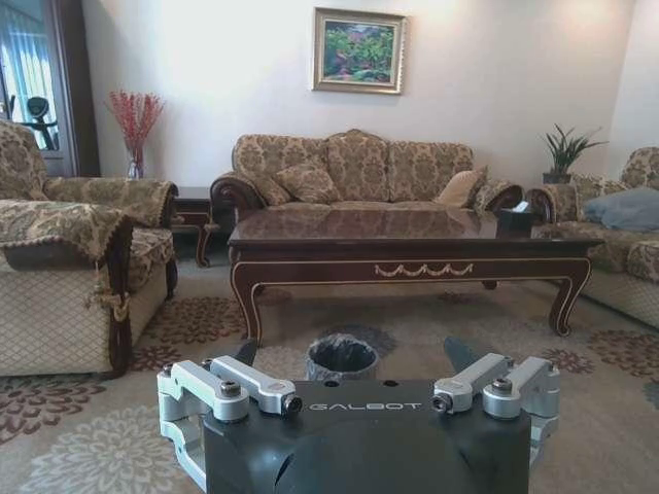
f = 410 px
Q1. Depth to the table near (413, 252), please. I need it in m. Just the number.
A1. 1.76

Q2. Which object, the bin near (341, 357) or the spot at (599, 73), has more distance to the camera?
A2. spot at (599, 73)

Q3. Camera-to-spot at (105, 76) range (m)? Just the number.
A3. 3.23

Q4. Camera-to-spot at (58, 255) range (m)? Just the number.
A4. 1.23

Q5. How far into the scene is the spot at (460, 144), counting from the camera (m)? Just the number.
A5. 3.55

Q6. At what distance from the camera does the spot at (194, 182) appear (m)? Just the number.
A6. 3.55

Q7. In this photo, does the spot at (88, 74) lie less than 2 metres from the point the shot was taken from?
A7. no

